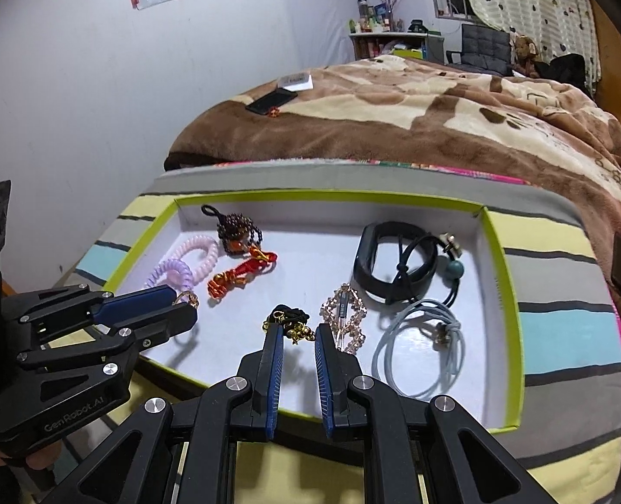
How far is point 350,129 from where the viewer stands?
0.480 m

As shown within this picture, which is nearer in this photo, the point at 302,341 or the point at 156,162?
the point at 302,341

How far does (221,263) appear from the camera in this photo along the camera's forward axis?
0.675ft

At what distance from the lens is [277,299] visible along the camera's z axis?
174 millimetres

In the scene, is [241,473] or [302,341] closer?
[241,473]

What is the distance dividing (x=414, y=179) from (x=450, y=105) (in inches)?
20.57

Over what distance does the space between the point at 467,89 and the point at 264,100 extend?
666mm

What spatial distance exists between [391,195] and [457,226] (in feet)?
0.181

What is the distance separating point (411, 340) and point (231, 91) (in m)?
1.680

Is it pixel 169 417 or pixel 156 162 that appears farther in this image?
pixel 156 162

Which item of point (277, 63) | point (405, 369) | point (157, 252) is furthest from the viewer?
point (277, 63)

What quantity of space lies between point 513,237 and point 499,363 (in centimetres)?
12.2

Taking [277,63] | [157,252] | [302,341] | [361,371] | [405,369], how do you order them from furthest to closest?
[277,63], [157,252], [302,341], [405,369], [361,371]

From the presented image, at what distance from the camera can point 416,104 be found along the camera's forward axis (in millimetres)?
582

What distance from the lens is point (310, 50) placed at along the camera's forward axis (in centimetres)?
159.9

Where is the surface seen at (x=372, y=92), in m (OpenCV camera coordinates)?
(0.189, -0.477, 0.676)

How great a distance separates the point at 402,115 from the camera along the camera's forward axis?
54.2 cm

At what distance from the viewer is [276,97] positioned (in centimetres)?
71.7

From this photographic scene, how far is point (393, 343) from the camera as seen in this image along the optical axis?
13.6cm

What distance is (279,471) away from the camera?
9.7 centimetres

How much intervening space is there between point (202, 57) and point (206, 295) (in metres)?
1.558

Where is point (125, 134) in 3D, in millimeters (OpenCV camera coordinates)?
(-933, -621, 1027)

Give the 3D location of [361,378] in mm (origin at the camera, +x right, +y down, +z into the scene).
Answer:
(17, 40, 77)
